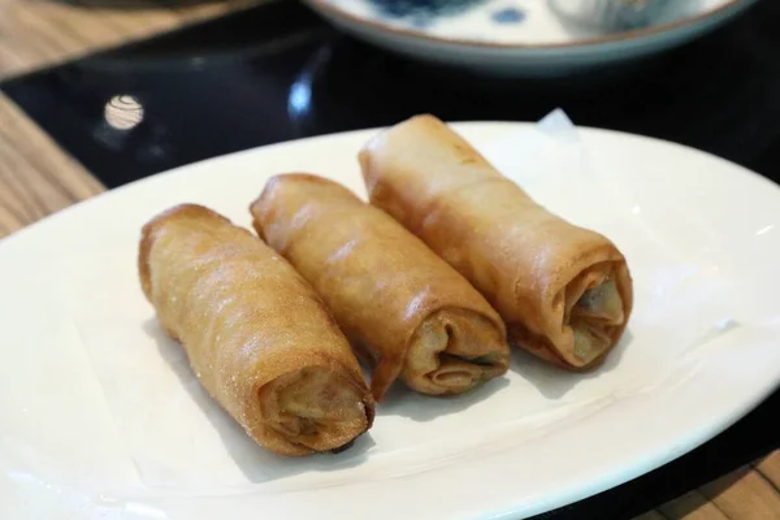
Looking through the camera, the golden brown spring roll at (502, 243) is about 35 cm away.
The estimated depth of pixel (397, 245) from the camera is 35 cm.
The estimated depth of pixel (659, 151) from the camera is 40 cm.
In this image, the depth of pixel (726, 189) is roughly 37 cm.
